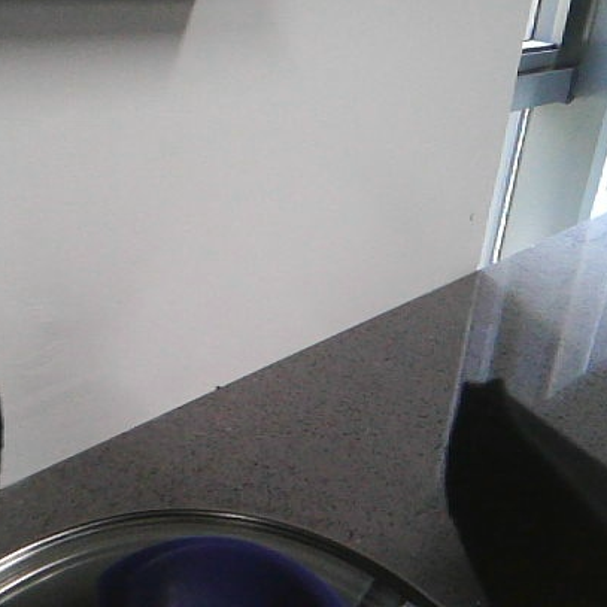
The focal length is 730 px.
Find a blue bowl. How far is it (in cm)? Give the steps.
Location: (187, 570)
Endpoints: (105, 571), (310, 571)
Size in pixels = 310 − 105 = 205 px
True size ≈ 4.8 cm
Depth = focal length × true size ÷ size in pixels = 730 × 4.8 ÷ 205 = 17.1 cm
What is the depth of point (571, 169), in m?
1.571
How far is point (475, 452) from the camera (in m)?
0.098
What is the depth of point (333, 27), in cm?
49.3
